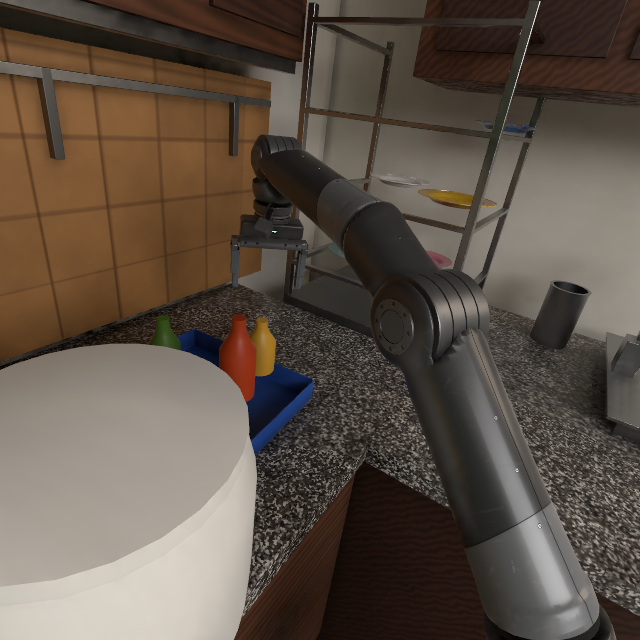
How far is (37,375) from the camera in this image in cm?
43.9

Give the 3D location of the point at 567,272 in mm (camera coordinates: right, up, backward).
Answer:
(866, 166, -1416)

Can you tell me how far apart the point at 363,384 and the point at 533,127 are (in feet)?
2.776

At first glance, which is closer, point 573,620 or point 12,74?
point 573,620

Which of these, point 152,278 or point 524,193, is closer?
point 152,278

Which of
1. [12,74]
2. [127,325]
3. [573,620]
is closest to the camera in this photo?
[573,620]

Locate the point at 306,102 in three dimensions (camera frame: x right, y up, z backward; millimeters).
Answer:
(-36, 580, -1080)

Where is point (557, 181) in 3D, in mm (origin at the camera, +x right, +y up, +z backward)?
(790, 461, -1346)

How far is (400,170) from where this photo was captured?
1.619m

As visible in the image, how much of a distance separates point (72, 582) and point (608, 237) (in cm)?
158.8

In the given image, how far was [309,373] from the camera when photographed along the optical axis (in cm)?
100.6

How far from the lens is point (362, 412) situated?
898 millimetres

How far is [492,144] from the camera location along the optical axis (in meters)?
0.873

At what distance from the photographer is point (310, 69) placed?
1048mm

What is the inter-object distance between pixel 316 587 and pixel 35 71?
4.105 feet

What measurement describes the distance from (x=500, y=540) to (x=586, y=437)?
2.339 feet

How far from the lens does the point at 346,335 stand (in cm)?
120.2

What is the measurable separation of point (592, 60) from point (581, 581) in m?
1.013

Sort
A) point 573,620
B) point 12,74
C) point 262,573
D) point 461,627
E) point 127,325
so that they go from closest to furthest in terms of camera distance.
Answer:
point 573,620, point 262,573, point 12,74, point 461,627, point 127,325

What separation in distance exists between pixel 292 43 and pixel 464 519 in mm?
1140

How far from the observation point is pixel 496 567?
0.360m

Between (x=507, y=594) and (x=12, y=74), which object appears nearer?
(x=507, y=594)

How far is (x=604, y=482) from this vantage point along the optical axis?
797mm
